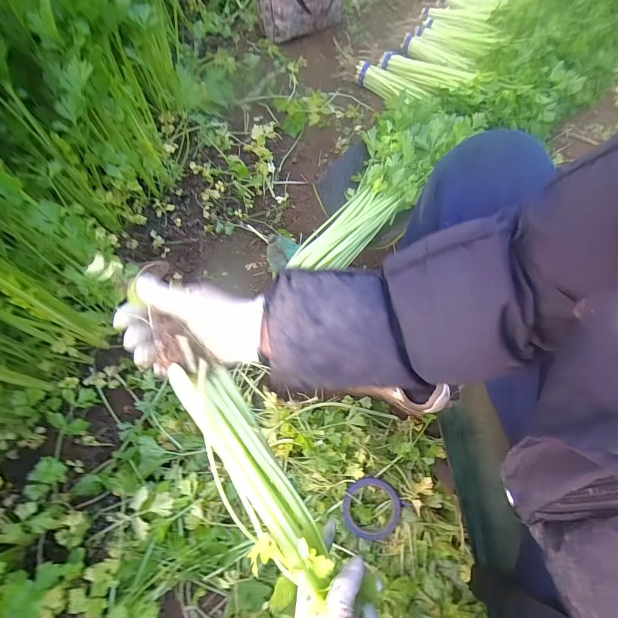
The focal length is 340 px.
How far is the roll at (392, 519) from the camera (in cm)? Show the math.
Edge pixels: (371, 476), (372, 542)
Real size ≈ 11.7 cm
Size in the image = √((372 − 371)² + (542 − 476)²) = 66 px
Depth = focal length × real size ÷ size in the image = 340 × 11.7 ÷ 66 = 60.3 cm
